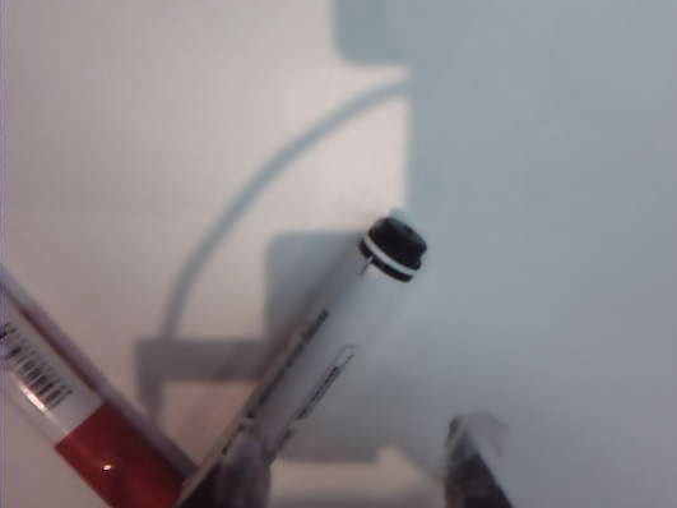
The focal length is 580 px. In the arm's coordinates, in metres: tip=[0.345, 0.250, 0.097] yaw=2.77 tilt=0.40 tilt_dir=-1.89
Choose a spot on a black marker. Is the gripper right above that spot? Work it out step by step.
Black marker: pixel (330, 361)
Spot straight below the gripper: (386, 314)
Gap right in the image ≈ -0.013 m
Gap up in the image ≈ -0.010 m
Image right, in the arm's axes = (cos(yaw), sin(yaw)) = (cos(2.77), sin(2.77)) = (-0.932, 0.363)
Image up, in the arm's axes = (-sin(yaw), cos(yaw)) = (-0.363, -0.932)
Move = gap right × image right + gap up × image up = -0.013 × (-0.932, 0.363) + (-0.010) × (-0.363, -0.932) = (0.016, 0.005) m
Goal = tip + move = (0.345, 0.250) + (0.016, 0.005) = (0.361, 0.255) m
Distance to move = √(0.016² + 0.005²) = 0.017 m
Lined up (within 0.02 m)? 0.017 < 0.02, so yes
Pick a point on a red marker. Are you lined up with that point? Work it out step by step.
Red marker: pixel (63, 406)
Spot straight below the gripper: (386, 314)
Gap right in the image ≈ -0.082 m
Gap up in the image ≈ -0.024 m
Image right, in the arm's axes = (cos(yaw), sin(yaw)) = (cos(2.77), sin(2.77)) = (-0.932, 0.363)
Image up, in the arm's axes = (-sin(yaw), cos(yaw)) = (-0.363, -0.932)
Move = gap right × image right + gap up × image up = -0.082 × (-0.932, 0.363) + (-0.024) × (-0.363, -0.932) = (0.085, -0.007) m
Goal = tip + move = (0.345, 0.250) + (0.085, -0.007) = (0.430, 0.243) m
Distance to move = √(0.085² + (-0.007)²) = 0.085 m
Lined up (within 0.02 m)? 0.085 ≥ 0.02, so no
